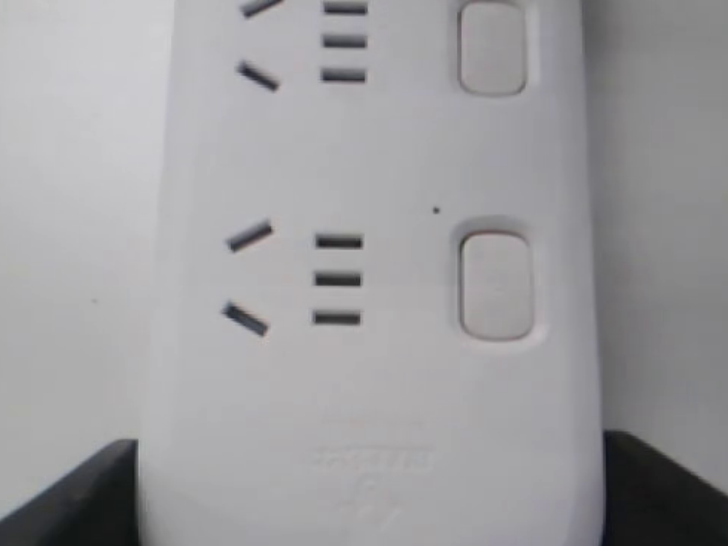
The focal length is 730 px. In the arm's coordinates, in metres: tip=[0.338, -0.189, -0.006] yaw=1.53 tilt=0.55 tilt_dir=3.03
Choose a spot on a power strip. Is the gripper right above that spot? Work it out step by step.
Power strip: pixel (365, 372)
Going straight down, the gripper lands at: (372, 519)
Error right in the image ≈ -0.003 m
Error up in the image ≈ 0.022 m
Image right, in the arm's axes = (cos(yaw), sin(yaw)) = (cos(1.53), sin(1.53)) = (0.041, 0.999)
Image up, in the arm's axes = (-sin(yaw), cos(yaw)) = (-0.999, 0.041)
Move = error right × image right + error up × image up = -0.003 × (0.041, 0.999) + 0.022 × (-0.999, 0.041) = (-0.022, -0.002) m
Target = tip + move = (0.338, -0.189) + (-0.022, -0.002) = (0.316, -0.191) m
Distance to move = √((-0.022)² + (-0.002)²) = 0.022 m
Lined up (within 0.02 m)? 0.022 ≥ 0.02, so no
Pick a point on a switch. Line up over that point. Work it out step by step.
Switch: pixel (496, 284)
Going straight down, the gripper lands at: (372, 519)
Error right in the image ≈ 0.018 m
Error up in the image ≈ 0.036 m
Image right, in the arm's axes = (cos(yaw), sin(yaw)) = (cos(1.53), sin(1.53)) = (0.041, 0.999)
Image up, in the arm's axes = (-sin(yaw), cos(yaw)) = (-0.999, 0.041)
Move = error right × image right + error up × image up = 0.018 × (0.041, 0.999) + 0.036 × (-0.999, 0.041) = (-0.035, 0.019) m
Target = tip + move = (0.338, -0.189) + (-0.035, 0.019) = (0.303, -0.170) m
Distance to move = √((-0.035)² + 0.019²) = 0.040 m
Lined up to begin with (within 0.02 m)? 0.040 ≥ 0.02, so no
